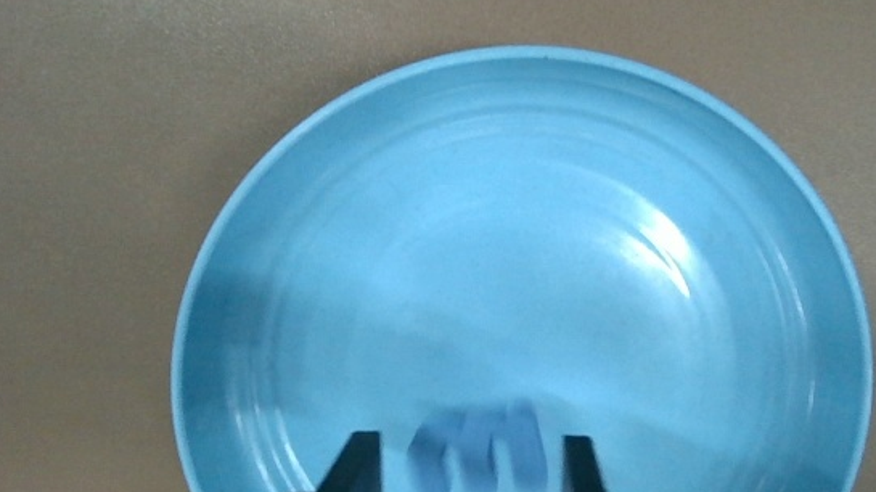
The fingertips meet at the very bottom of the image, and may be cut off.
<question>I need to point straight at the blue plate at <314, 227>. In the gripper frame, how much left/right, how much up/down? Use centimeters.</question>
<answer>4.5 centimeters left; 6.7 centimeters up</answer>
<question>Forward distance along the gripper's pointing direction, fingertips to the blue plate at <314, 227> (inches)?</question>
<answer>0.7 inches</answer>
